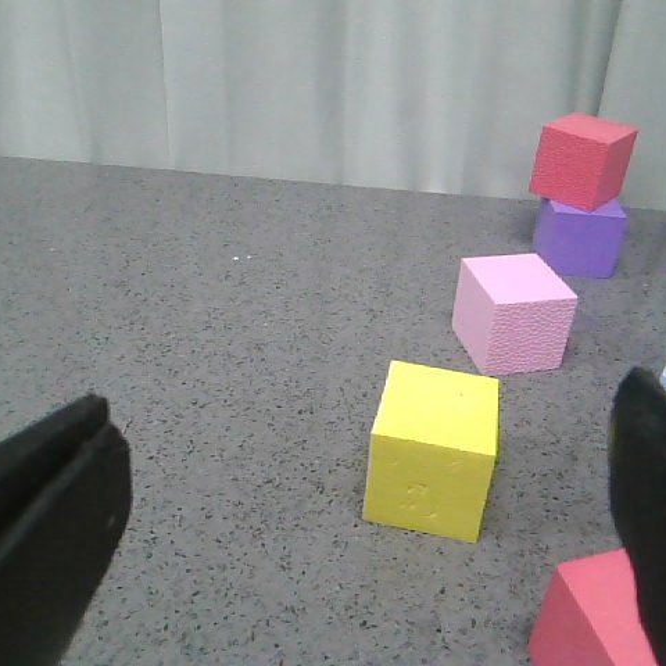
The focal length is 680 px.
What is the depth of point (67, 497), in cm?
7.9
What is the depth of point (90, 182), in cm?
69.1
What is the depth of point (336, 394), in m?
0.442
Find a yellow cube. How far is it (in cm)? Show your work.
Pixel: (436, 426)
Endpoints: (416, 529), (449, 371)
Apparent span = √((449 − 416)² + (529 − 371)²) = 161 px
Physical span ≈ 8.3 cm
Distance from the camera = focal length × physical span ÷ apparent span = 680 × 8.3 ÷ 161 = 35.1 cm
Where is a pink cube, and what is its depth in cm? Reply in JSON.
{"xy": [514, 305], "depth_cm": 44.2}
